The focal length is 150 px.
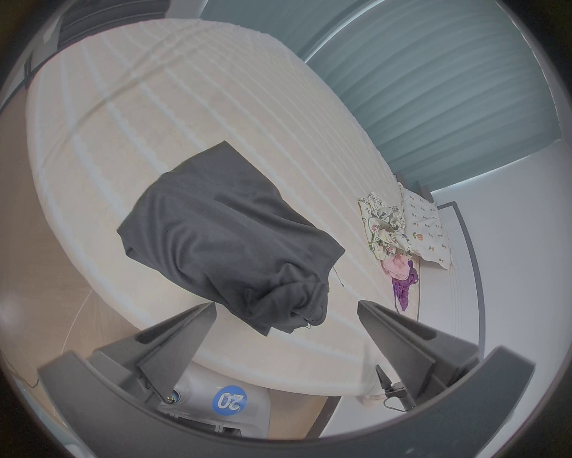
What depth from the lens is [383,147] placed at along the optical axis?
1.255m

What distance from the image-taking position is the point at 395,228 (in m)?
0.453

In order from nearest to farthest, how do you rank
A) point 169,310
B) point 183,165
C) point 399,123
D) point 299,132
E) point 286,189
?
point 169,310 → point 183,165 → point 286,189 → point 299,132 → point 399,123

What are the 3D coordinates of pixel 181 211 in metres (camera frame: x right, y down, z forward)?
(-0.126, -0.022, 0.166)

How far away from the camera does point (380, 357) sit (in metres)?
0.394

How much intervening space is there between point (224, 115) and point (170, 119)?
108 millimetres

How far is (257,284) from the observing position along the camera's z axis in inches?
7.87

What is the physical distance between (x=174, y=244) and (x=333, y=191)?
0.387 meters

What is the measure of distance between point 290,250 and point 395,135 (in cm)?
162.0

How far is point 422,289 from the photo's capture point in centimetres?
80.5

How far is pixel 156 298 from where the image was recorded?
5.37 inches

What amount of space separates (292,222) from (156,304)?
233 millimetres

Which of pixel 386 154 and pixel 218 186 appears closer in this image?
pixel 218 186

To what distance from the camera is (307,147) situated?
0.397 metres

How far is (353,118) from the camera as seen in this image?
89.7 centimetres

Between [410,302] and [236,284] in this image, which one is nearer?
[236,284]

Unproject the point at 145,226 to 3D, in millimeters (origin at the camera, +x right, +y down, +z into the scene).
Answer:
(-156, -3, 135)

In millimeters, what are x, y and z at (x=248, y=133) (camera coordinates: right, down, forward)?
(-77, -196, 281)

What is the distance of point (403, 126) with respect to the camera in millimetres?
1020

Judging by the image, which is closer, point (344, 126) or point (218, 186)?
point (218, 186)

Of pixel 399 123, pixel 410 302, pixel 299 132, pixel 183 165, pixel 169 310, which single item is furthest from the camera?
pixel 399 123

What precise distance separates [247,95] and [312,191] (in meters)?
0.302

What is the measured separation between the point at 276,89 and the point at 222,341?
656 millimetres
